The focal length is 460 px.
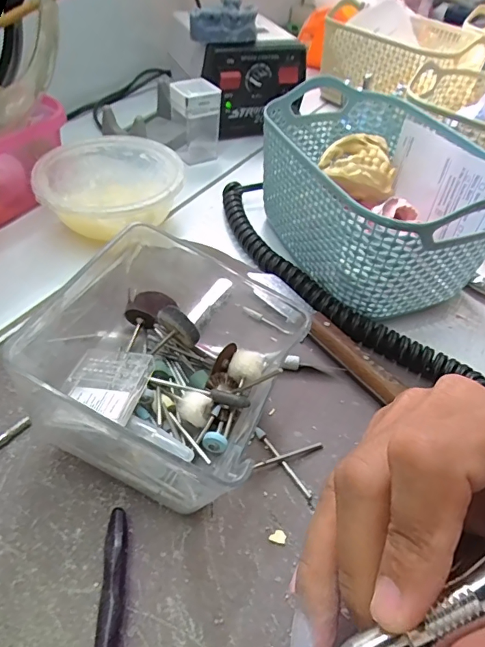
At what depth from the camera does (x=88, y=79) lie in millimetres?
599

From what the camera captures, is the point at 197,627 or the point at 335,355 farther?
the point at 335,355

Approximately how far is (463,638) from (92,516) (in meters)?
0.15

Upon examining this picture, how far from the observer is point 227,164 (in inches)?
16.76

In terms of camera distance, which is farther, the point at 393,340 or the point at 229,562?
the point at 393,340

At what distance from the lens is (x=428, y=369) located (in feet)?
0.84

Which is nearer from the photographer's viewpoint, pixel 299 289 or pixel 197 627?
pixel 197 627

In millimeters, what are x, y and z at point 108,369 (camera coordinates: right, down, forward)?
(-63, 22, 213)

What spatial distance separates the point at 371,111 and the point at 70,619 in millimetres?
373

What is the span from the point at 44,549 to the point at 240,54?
1.322ft

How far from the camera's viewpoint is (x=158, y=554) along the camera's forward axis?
0.19 metres

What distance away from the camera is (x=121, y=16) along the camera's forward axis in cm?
54.5

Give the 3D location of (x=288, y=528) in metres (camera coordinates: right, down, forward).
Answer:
(0.020, 0.091, 0.201)

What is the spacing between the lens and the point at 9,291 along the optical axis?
28.6 cm

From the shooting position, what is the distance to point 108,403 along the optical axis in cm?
19.7

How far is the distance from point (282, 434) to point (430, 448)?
12.6cm

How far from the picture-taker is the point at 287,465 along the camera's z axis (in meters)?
0.22

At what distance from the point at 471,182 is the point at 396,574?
0.864 ft

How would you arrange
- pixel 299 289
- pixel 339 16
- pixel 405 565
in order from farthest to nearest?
pixel 339 16
pixel 299 289
pixel 405 565

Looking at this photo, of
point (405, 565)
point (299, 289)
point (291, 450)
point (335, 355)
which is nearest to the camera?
point (405, 565)

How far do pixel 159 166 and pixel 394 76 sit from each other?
0.954 ft

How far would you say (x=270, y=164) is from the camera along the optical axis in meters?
0.33

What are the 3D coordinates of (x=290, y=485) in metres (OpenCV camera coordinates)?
(0.023, 0.076, 0.215)
